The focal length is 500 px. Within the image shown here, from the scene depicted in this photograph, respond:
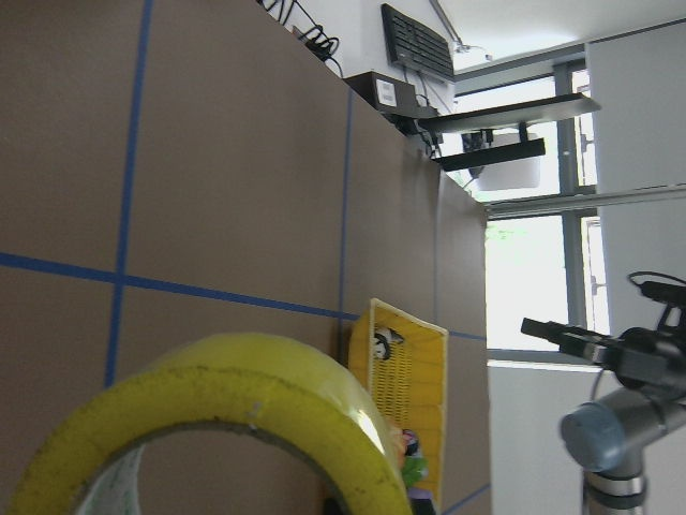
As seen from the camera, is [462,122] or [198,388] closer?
[198,388]

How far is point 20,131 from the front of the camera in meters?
0.41

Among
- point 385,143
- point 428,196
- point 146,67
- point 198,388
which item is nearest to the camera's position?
point 198,388

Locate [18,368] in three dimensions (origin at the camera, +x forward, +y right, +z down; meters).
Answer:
(0.405, -0.265, 0.089)

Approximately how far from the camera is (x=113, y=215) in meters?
0.48

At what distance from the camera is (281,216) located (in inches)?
27.69

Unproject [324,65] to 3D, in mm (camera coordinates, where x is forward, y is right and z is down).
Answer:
(812, -31, -316)

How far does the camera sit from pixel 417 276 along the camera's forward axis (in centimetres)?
110.2

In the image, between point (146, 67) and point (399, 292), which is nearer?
point (146, 67)

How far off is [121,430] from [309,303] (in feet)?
2.03

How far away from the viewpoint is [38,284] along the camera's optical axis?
0.42 metres

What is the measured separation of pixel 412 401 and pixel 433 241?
0.39 meters

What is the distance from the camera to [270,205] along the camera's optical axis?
686mm

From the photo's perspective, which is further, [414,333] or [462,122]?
[462,122]

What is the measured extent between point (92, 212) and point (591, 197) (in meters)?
1.31

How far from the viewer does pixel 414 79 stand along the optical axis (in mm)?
1406

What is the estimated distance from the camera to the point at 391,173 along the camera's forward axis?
39.77 inches

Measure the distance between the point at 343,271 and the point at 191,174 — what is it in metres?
0.34

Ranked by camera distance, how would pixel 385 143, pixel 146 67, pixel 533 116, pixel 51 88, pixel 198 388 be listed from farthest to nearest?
pixel 533 116 → pixel 385 143 → pixel 146 67 → pixel 51 88 → pixel 198 388

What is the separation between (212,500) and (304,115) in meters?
0.54

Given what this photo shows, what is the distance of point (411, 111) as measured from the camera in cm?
118.2

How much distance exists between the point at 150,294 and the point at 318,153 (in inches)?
14.94

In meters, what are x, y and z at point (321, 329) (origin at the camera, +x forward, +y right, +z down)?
(0.777, -0.034, 0.110)
